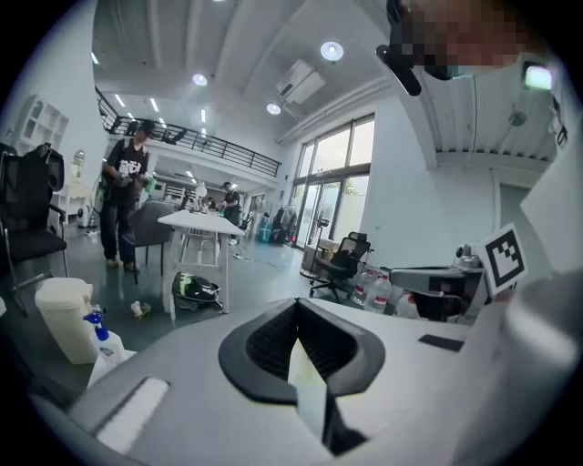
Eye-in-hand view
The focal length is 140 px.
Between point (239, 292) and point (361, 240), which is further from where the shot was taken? Point (361, 240).
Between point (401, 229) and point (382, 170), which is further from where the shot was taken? Point (382, 170).
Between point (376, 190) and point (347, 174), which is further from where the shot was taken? Point (347, 174).
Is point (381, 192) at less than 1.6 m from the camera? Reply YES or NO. NO.
